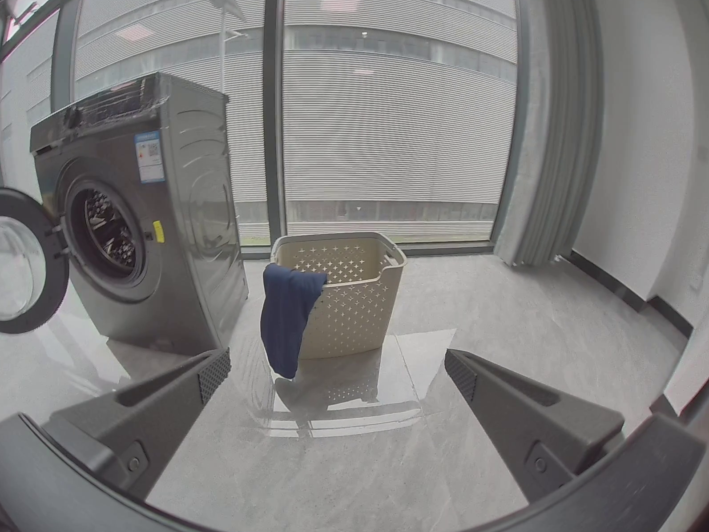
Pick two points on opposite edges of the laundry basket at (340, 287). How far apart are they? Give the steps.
Physical size ≈ 41.2 cm
Edge pixels: (337, 233), (345, 354)
Size in pixels = sqrt((345 - 337)^2 + (354 - 233)^2) = 121 px
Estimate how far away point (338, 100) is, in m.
1.084
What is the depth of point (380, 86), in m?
1.064
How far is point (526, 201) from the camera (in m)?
1.044
